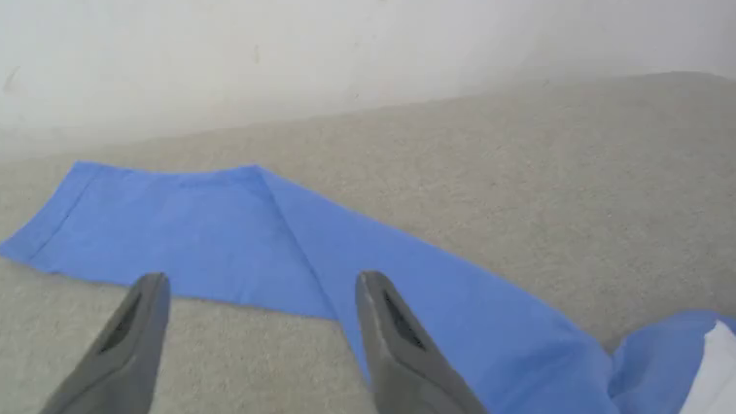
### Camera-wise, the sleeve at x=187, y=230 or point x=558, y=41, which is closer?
The sleeve at x=187, y=230, I think.

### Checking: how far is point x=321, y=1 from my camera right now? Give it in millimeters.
Estimated at 481 mm.

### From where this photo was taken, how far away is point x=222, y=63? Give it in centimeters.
48.1 cm or so.

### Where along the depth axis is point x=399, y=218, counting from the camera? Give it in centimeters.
Roughly 33.6 cm.

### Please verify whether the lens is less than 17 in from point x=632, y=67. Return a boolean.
False

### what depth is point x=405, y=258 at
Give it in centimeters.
It's 29.4 cm away.

